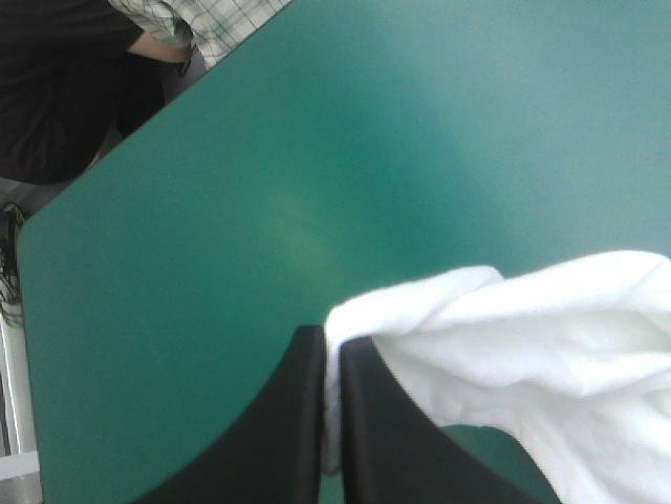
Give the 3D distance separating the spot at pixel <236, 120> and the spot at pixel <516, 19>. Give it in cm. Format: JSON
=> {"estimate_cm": 25.4}
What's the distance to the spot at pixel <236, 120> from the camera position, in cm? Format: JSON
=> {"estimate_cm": 48.7}
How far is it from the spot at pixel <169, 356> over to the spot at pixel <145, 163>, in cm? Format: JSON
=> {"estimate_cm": 20.2}
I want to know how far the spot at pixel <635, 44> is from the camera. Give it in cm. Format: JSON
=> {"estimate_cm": 32.5}
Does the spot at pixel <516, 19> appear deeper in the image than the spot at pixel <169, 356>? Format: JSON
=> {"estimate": false}
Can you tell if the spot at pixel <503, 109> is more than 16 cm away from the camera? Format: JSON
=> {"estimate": true}
